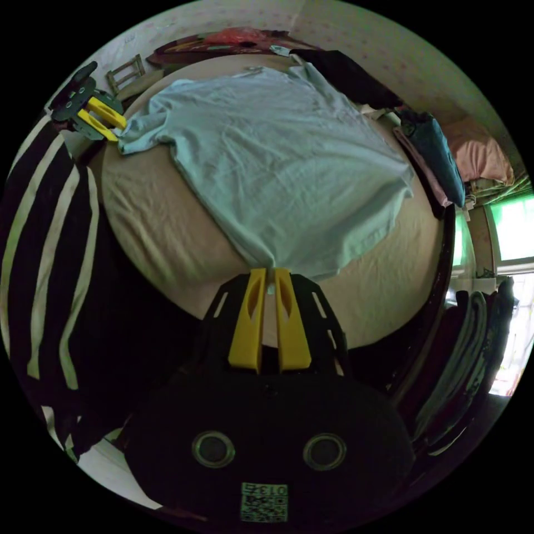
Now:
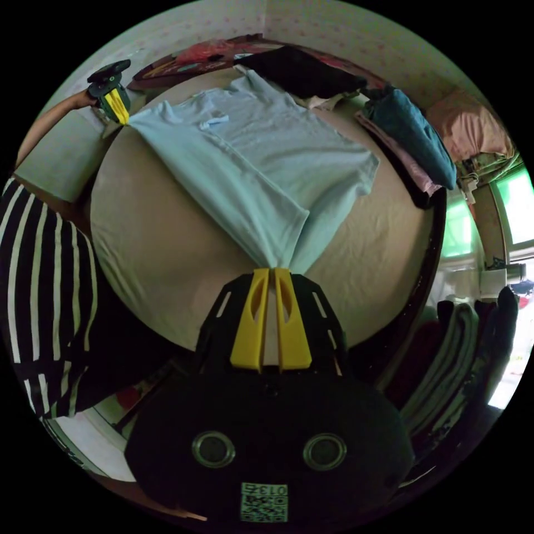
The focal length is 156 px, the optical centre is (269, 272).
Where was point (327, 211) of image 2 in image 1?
[391, 205]
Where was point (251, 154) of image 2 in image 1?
[326, 137]
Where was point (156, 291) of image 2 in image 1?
[215, 257]
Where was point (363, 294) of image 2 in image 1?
[408, 281]
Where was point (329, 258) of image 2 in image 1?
[390, 245]
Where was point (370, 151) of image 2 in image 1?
[408, 164]
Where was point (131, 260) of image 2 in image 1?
[175, 212]
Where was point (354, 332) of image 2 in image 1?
[401, 314]
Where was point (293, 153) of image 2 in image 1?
[358, 148]
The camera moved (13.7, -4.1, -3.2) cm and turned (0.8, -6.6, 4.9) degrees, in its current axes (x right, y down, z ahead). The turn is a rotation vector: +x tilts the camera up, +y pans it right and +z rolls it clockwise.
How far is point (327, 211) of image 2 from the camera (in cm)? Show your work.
Same point in image 1: (391, 205)
Lens distortion: too large to triangulate
Estimated depth ≈ 21.8 cm
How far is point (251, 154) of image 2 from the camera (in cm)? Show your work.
Same point in image 1: (326, 137)
Lens distortion: too large to triangulate
Estimated depth ≈ 23.1 cm
